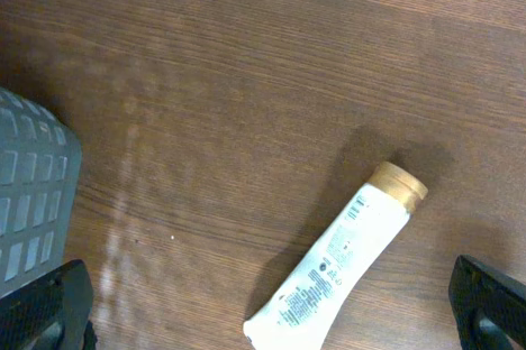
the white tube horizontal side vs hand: Right.
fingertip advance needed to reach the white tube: 144 mm.
